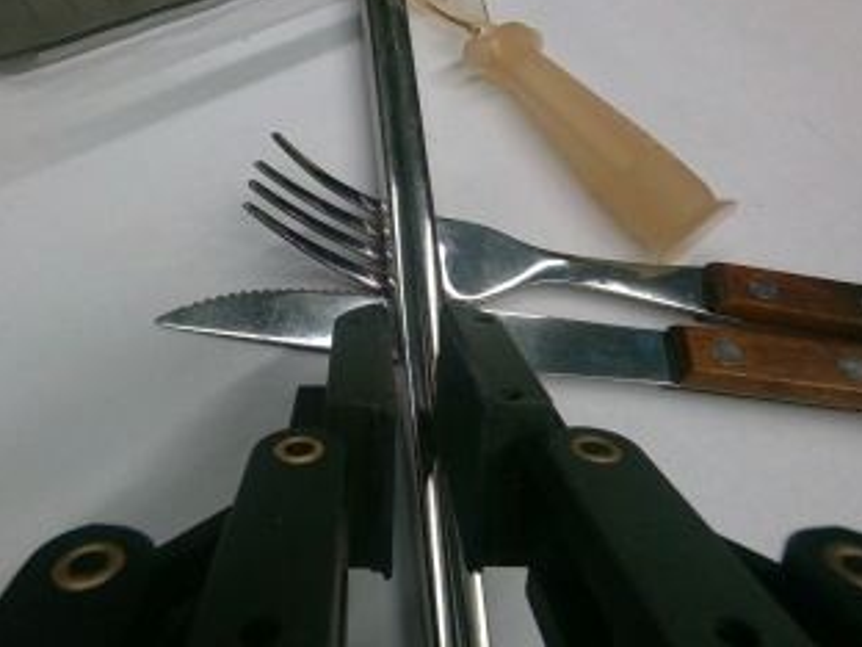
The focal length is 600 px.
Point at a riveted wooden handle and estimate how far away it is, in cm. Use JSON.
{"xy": [755, 363], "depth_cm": 12.3}
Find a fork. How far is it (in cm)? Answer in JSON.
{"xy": [490, 266], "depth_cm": 13.6}
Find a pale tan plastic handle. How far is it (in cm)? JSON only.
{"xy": [658, 197], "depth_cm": 13.7}
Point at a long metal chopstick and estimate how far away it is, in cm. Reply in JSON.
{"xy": [454, 604], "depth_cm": 8.7}
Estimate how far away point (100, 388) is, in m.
0.117
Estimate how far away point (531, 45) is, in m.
0.164
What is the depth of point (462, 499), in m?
0.080
